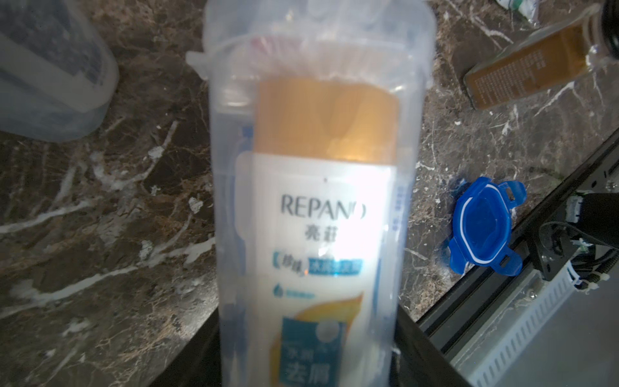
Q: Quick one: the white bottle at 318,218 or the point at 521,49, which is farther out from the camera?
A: the point at 521,49
